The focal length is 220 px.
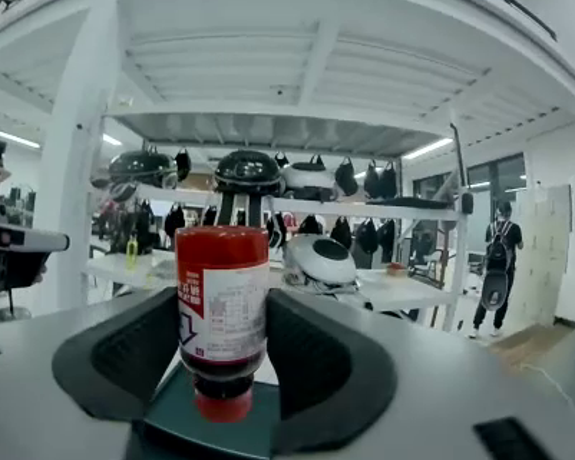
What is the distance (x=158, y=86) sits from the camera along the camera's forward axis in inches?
77.95

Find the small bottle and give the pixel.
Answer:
[221,301]

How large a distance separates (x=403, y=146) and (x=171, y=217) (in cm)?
160.0

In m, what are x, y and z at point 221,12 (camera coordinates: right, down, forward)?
(-0.326, -1.366, 0.917)

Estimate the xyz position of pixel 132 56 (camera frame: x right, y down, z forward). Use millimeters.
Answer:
(-1447, -1708, 1349)

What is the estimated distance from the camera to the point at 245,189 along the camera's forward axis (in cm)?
82.7

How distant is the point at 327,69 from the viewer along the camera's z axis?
1909 mm

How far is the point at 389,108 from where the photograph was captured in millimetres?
2685

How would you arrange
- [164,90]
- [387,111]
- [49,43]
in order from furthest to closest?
[387,111], [164,90], [49,43]

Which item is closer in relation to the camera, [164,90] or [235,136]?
[235,136]

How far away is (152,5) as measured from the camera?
28.25 inches

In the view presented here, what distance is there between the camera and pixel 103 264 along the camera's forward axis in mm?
868

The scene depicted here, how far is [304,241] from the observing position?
3.691 ft

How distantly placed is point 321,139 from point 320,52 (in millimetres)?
900

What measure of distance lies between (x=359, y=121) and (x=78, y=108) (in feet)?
4.454

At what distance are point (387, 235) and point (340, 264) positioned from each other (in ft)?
2.575

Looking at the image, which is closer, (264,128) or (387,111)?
(264,128)

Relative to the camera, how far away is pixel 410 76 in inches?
76.21
